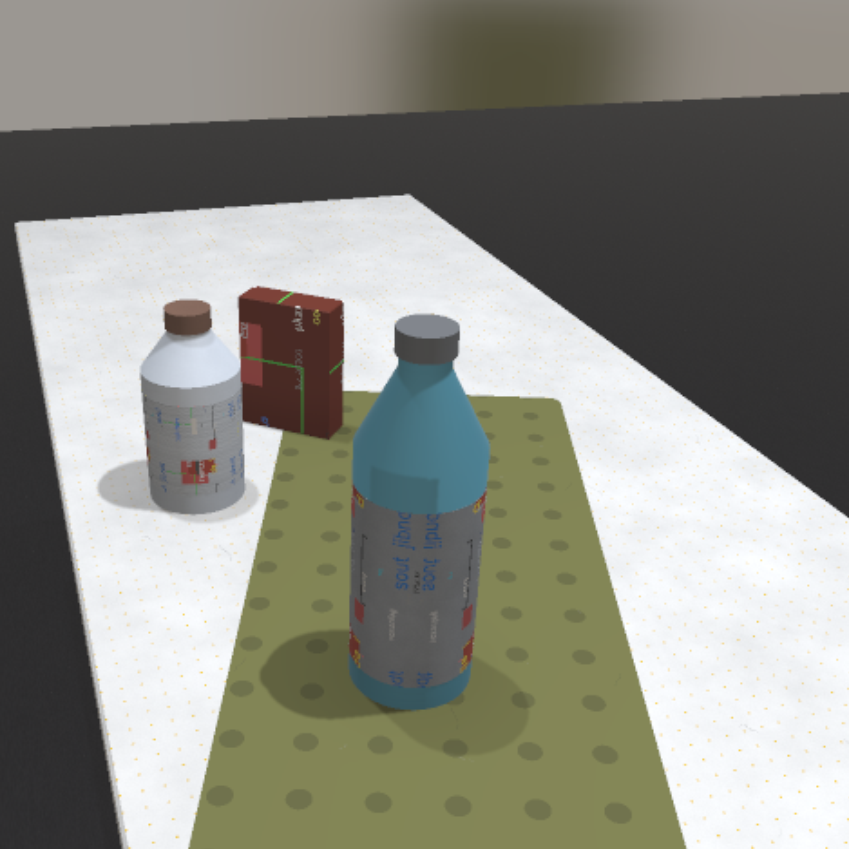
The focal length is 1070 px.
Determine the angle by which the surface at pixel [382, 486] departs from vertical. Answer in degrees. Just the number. 0
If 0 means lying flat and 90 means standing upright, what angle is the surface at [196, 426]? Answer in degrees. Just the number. 90
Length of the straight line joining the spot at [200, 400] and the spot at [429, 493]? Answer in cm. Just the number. 23.5
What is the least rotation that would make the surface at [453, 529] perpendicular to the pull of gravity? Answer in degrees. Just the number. 90
